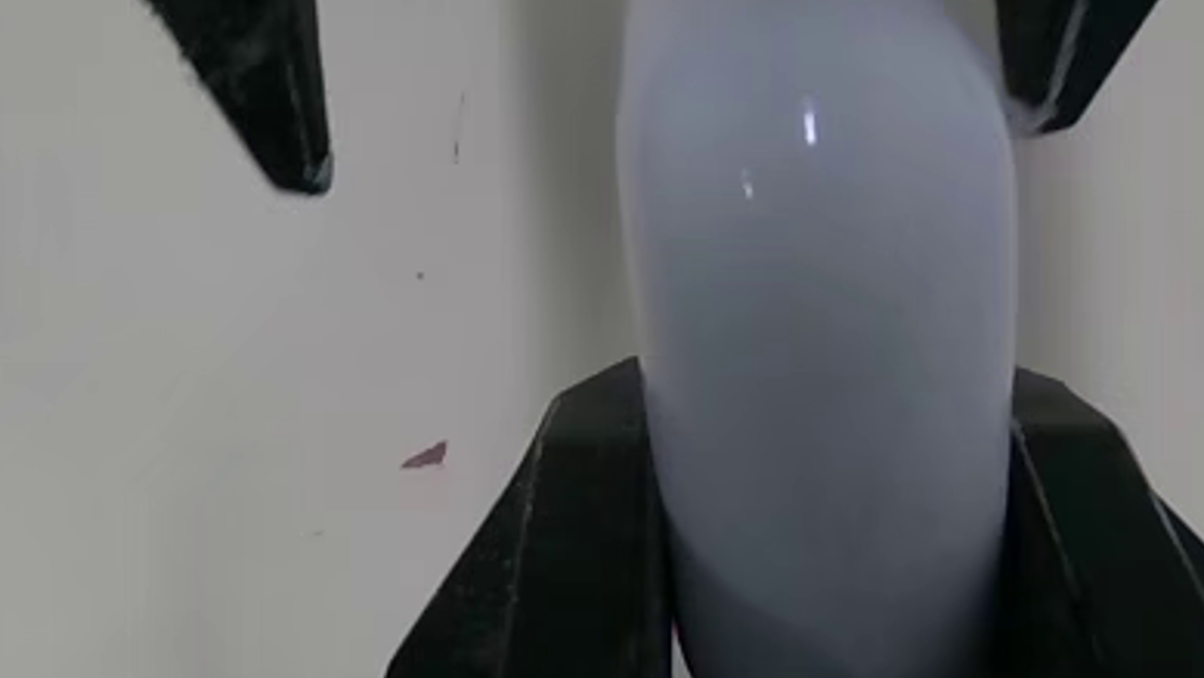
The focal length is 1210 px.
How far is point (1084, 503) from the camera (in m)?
0.069
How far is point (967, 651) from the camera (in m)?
0.071
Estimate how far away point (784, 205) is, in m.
0.062
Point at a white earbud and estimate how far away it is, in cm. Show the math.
Position in the image: (815, 147)
Opposite edges: (643, 338), (1014, 318)
Size in pixels = √((1014 − 643)² + (338 − 318)²) = 372 px
Real size ≈ 2.1 cm
Distance from the camera = focal length × real size ÷ size in pixels = 1210 × 2.1 ÷ 372 = 6.8 cm
